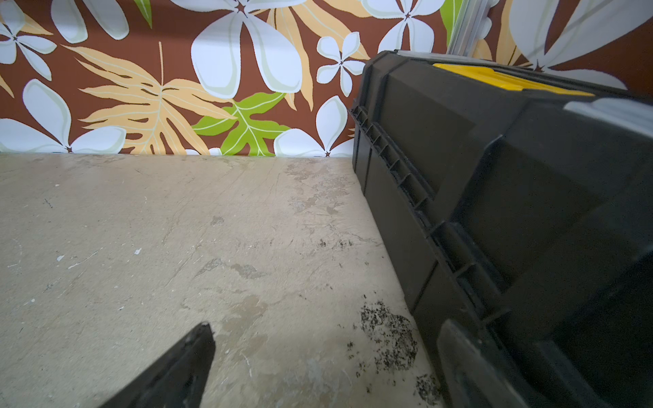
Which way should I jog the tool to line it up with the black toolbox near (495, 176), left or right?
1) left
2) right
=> 2
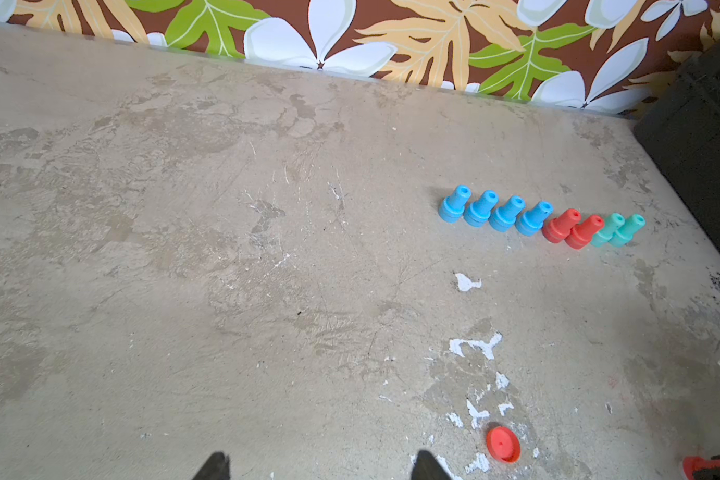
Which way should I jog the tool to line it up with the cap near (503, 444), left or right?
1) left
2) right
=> 2
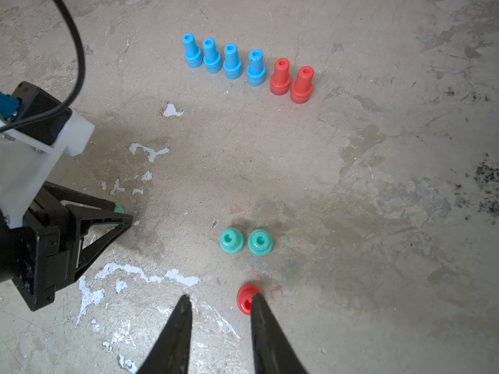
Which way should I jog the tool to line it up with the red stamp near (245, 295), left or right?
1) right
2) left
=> 1
